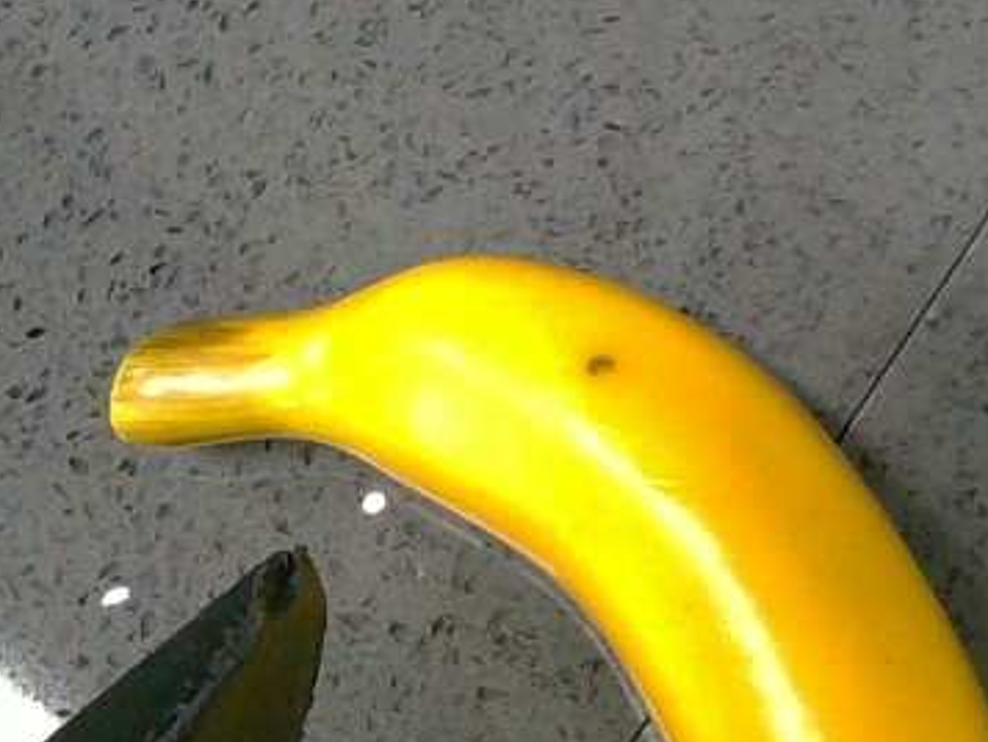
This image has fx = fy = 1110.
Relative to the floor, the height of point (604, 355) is 3.5 cm.
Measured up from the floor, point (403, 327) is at 2.8 cm.
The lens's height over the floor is 16.5 cm.
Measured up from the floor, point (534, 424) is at 3.5 cm.
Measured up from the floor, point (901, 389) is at 0.0 cm.
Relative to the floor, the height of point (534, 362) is 3.4 cm.
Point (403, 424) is 2.8 cm above the floor.
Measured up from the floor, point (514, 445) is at 3.4 cm.
